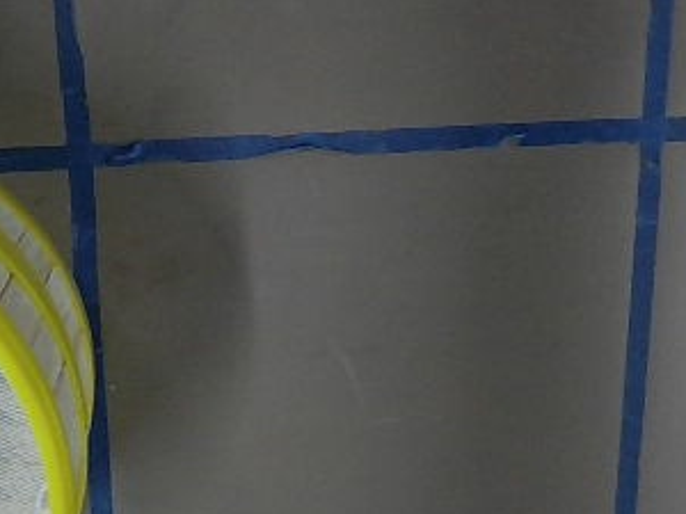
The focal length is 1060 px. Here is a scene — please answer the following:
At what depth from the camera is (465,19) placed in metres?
0.434

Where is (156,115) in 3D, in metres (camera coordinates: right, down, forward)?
(-0.075, -0.058, 0.423)

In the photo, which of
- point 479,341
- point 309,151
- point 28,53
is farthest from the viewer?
point 479,341

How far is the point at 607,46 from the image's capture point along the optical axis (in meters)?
0.445

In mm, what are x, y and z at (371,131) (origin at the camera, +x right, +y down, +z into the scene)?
(11, -52, 439)

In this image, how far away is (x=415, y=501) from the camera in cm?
48.3

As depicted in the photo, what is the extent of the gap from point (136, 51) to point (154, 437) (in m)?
0.167

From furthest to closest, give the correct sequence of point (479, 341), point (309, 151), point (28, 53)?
point (479, 341)
point (309, 151)
point (28, 53)

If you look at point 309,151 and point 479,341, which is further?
point 479,341

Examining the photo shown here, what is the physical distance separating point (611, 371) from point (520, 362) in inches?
1.64

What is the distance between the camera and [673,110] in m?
0.456

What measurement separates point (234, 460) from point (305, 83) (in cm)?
16.8

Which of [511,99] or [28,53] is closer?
[28,53]

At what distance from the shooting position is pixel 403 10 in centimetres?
42.9

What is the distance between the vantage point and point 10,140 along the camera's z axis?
41.7cm

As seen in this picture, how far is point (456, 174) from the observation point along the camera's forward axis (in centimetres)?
44.9

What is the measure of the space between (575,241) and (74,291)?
0.213 metres

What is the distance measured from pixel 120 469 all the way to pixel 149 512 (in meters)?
0.025

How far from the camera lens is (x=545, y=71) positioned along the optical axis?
0.444 meters

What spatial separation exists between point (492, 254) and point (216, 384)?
0.131 m

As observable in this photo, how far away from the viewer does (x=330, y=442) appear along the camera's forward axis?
0.470 metres

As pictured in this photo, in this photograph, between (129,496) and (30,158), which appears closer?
(30,158)

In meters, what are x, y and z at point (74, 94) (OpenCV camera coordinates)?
(-0.108, -0.065, 0.416)
